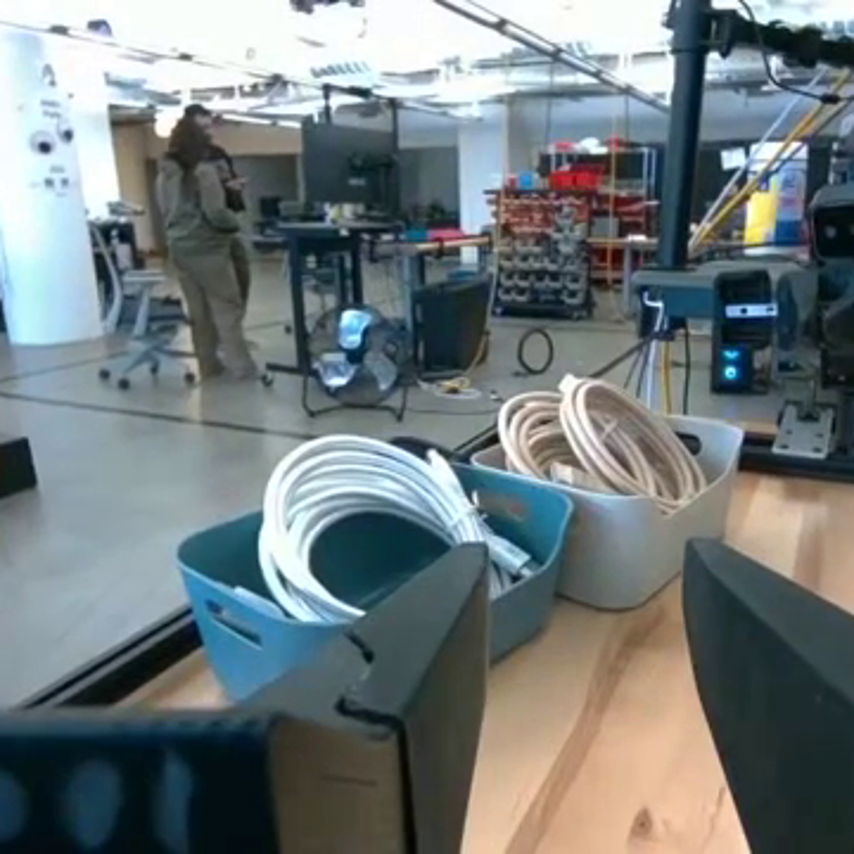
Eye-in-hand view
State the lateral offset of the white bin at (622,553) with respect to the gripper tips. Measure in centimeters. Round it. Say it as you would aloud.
Right five centimetres

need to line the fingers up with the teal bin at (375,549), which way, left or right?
Left

